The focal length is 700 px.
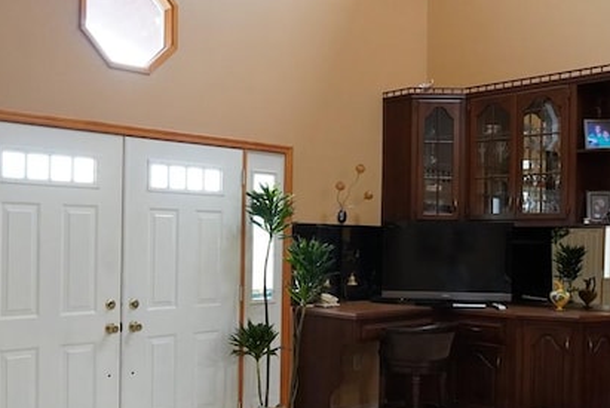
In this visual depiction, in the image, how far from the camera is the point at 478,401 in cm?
525

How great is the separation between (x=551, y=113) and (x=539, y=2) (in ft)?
3.44

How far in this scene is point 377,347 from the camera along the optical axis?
5822 millimetres

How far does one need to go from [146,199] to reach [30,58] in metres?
1.06

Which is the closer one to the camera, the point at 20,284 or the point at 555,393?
the point at 20,284

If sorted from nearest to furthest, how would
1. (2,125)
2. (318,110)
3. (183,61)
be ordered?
(2,125) → (183,61) → (318,110)

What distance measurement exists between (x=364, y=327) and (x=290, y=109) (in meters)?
1.72

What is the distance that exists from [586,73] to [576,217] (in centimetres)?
105

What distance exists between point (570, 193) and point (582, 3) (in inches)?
59.8

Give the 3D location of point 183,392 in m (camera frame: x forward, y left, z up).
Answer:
(4.59, 0.81, -1.26)

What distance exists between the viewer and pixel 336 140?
566 centimetres

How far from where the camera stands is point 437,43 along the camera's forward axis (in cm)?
648

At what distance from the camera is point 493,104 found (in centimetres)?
569

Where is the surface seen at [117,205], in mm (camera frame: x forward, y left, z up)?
(4292, 1149, -10)

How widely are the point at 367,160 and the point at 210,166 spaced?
1.66m

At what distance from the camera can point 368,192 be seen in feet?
19.4

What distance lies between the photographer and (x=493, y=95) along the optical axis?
5.67m

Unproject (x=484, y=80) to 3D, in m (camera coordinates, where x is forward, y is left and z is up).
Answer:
(6.16, -1.55, 1.06)

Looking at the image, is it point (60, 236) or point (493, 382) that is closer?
point (60, 236)

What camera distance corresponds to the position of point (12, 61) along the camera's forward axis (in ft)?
12.8

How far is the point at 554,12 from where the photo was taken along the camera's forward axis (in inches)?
226

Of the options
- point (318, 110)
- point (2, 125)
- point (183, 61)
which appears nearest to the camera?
point (2, 125)

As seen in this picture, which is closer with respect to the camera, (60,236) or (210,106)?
(60,236)
